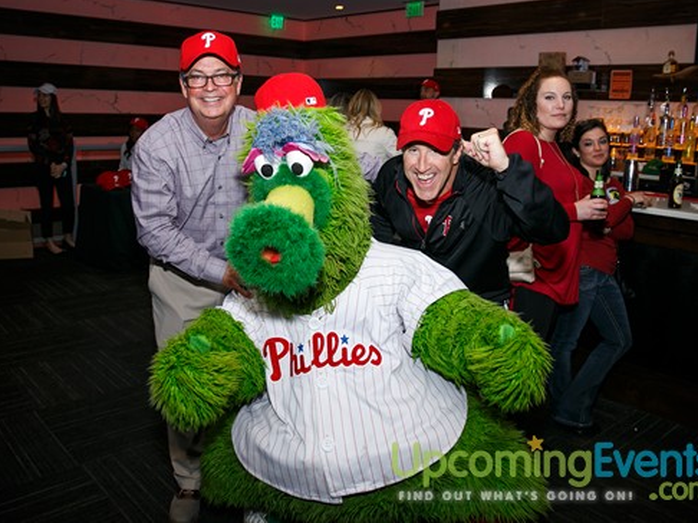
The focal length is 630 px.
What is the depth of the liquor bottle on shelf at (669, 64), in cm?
414.1
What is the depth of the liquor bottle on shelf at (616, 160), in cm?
453.9
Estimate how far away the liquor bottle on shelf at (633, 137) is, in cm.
443.8
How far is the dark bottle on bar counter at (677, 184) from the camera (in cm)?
302.9
